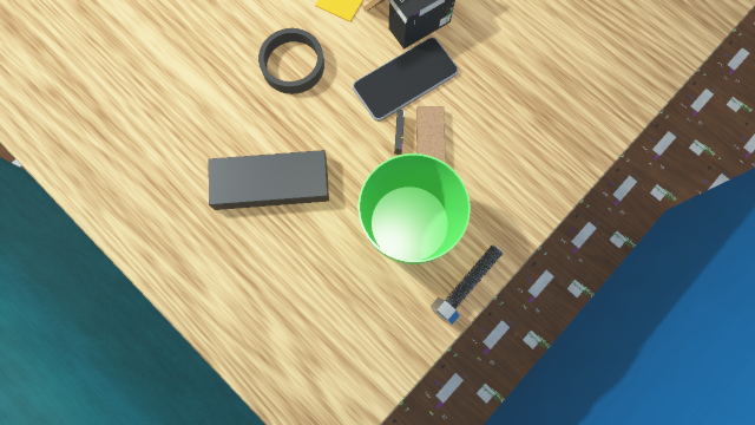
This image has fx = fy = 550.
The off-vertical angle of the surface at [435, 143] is 90°.
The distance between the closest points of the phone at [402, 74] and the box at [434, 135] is 1.3 centimeters.
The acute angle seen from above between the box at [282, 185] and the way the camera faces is 85°.
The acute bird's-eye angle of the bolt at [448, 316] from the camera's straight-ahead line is 42°.
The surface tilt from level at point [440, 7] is 90°.
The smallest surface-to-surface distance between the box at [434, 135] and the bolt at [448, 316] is 12.0 centimeters.
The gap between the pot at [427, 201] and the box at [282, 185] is 5.5 centimeters.
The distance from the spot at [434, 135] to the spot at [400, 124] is 4.9 centimeters.
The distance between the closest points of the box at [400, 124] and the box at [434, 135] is 1.7 centimeters.
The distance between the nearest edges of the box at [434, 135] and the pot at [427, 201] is 2.0 centimeters.
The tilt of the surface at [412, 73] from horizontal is 0°.
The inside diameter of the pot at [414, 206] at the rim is 12.9 centimeters.
